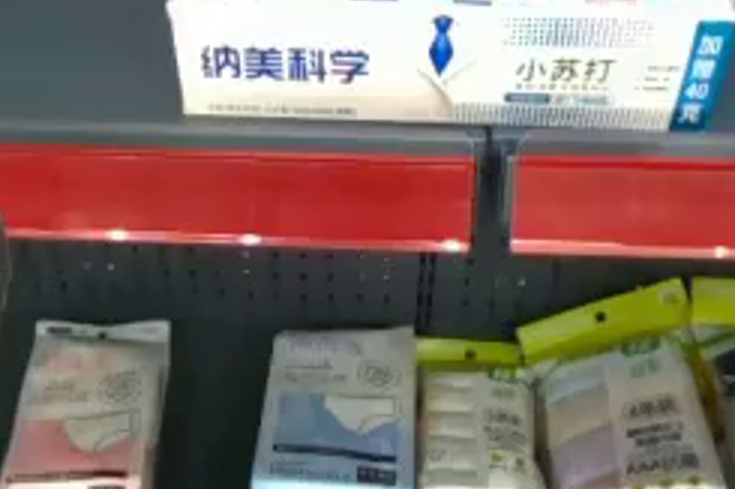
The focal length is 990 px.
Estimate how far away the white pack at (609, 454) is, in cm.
69.6
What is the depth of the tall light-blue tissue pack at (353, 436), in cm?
75.7
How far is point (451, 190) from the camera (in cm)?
39.8
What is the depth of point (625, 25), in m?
0.369
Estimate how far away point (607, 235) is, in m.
0.398
